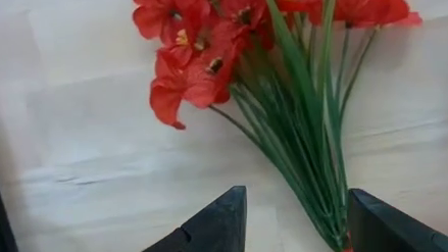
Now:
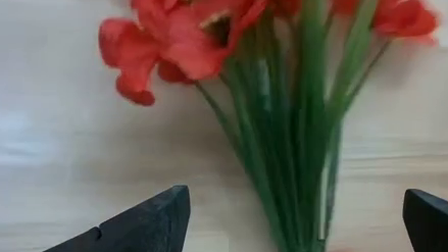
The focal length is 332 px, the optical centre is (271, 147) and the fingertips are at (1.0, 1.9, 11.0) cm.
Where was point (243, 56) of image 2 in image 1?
[248, 76]
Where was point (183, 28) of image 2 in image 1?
[195, 74]
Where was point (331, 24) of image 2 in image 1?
[315, 35]
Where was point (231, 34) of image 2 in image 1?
[222, 73]
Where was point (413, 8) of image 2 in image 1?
[384, 1]
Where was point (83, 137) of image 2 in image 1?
[165, 152]
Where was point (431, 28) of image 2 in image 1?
[406, 10]
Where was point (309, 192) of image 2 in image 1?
[321, 172]
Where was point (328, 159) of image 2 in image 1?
[331, 143]
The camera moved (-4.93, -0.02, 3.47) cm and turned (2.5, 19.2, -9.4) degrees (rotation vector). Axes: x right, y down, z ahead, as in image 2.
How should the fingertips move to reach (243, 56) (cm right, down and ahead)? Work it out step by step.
Same point in image 1: (248, 76)
Lens distortion: small
Without the rotation = (248, 76) rotated by (-2.5, -19.2, 9.4) degrees = (142, 74)
Parallax in x = 142 - 243 = -101 px
Pixels from centre = 142 - 271 = -129 px
Depth = (focal length * move right - pixels from centre * move ahead) / parallax = (332 * (-4.93) - (-129) * 3.47) / (-101) = (-1636.76 - (-447.63)) / (-101) = -1189.13 / (-101) = 11.8 cm
Right of the camera = (x - centre x) * depth / focal length = (243 - 271) * 11.8 / 332 = -1.0 cm
Down from the camera = (y - centre y) * depth / focal length = (56 - 147) * 11.8 / 332 = -3.2 cm
From the fingertips = (right, down, depth) - fingertips = (-1.0, -3.2, 11.8) - (1.0, 1.9, 11.0) = (-2.0, -5.1, 0.8) cm
Between the fingers? no
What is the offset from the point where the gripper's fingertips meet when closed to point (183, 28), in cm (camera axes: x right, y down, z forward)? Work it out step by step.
Same point in image 1: (195, 74)
Lens distortion: small
Without the rotation = (195, 74) rotated by (-2.5, -19.2, 9.4) degrees = (80, 57)
Parallax in x = 80 - 183 = -103 px
Pixels from centre = 80 - 271 = -191 px
Depth = (focal length * move right - pixels from centre * move ahead) / parallax = (332 * (-4.93) - (-191) * 3.47) / (-103) = (-1636.76 - (-662.77)) / (-103) = -973.99 / (-103) = 9.5 cm
Right of the camera = (x - centre x) * depth / focal length = (183 - 271) * 9.5 / 332 = -2.5 cm
Down from the camera = (y - centre y) * depth / focal length = (28 - 147) * 9.5 / 332 = -3.4 cm
From the fingertips = (right, down, depth) - fingertips = (-2.5, -3.4, 9.5) - (1.0, 1.9, 11.0) = (-3.5, -5.3, -1.5) cm
Between the fingers? no
